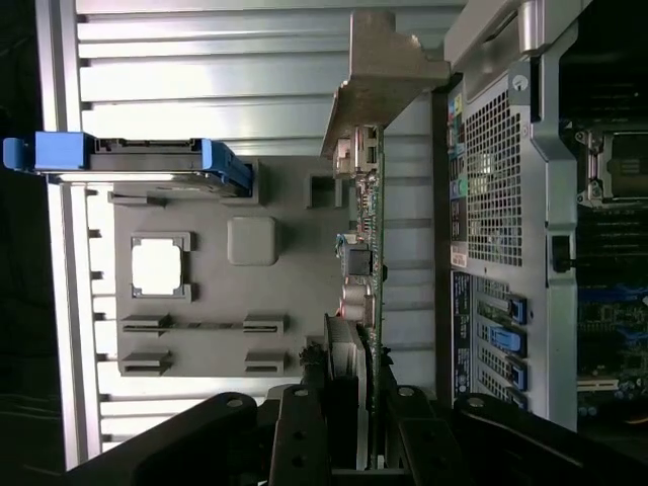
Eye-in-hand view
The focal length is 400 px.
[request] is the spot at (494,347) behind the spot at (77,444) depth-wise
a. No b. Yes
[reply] a
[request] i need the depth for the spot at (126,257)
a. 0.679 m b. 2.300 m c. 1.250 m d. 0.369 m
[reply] d
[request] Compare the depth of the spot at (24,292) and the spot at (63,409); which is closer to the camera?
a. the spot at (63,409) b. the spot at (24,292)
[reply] a
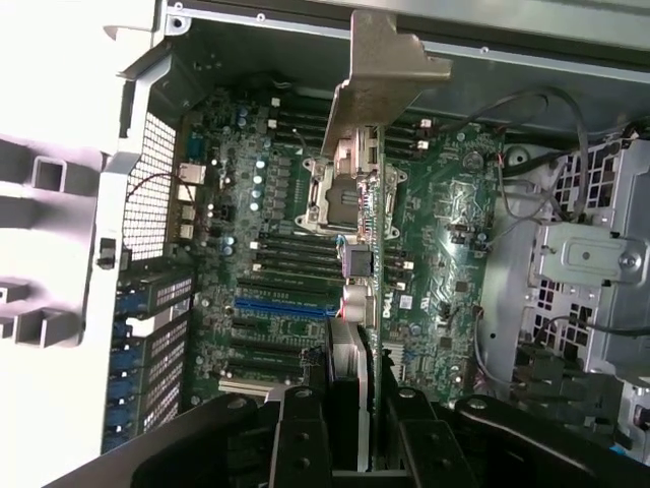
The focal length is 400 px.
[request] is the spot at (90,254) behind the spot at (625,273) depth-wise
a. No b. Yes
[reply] b
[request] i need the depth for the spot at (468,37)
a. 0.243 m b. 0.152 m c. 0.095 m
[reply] a
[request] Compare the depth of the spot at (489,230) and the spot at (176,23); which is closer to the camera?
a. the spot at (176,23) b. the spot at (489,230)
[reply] a
